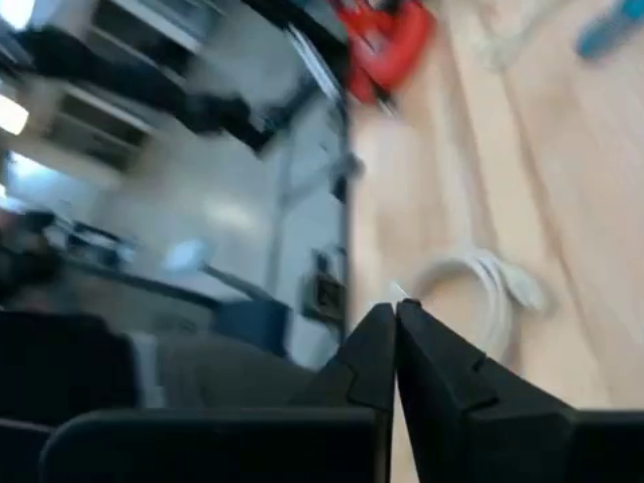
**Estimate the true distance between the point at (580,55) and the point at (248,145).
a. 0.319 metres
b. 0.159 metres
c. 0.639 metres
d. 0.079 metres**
c. 0.639 metres

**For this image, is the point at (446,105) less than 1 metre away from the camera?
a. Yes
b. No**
a. Yes

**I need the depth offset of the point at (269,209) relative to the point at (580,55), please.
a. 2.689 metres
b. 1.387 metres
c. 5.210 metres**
a. 2.689 metres

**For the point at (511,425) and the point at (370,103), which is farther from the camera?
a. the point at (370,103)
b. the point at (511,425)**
a. the point at (370,103)

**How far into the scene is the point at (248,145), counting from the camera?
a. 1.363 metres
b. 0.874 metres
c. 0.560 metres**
b. 0.874 metres

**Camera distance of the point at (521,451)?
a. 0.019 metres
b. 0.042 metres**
b. 0.042 metres

